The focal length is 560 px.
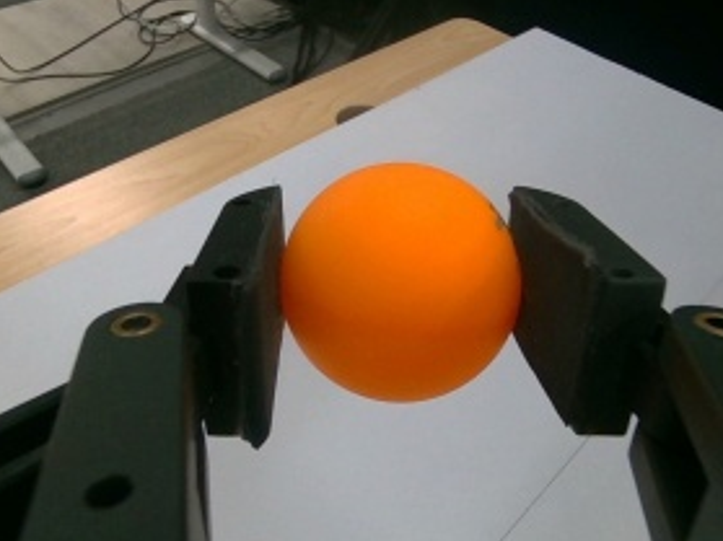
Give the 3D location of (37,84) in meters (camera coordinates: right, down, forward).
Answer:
(-1.047, -0.603, 1.816)

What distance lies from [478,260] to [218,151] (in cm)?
43.4

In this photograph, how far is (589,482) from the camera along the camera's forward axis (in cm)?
28.1

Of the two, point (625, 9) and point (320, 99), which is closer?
point (320, 99)

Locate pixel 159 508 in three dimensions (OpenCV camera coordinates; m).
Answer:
(-0.018, 0.021, 0.050)

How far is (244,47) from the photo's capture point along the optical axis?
197.6cm

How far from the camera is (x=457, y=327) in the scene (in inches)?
3.66

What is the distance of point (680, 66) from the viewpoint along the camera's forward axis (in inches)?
44.86

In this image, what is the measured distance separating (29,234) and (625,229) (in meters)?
0.44

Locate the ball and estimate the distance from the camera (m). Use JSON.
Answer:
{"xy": [400, 280], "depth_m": 0.091}

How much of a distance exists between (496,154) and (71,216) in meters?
0.34

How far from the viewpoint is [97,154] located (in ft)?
5.18

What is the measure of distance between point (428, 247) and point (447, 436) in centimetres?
22.4

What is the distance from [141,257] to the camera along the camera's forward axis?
371mm

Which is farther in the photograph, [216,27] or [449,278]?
[216,27]

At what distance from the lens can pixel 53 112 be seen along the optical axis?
1.71 m

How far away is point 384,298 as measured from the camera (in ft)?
0.30

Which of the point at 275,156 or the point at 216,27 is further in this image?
the point at 216,27
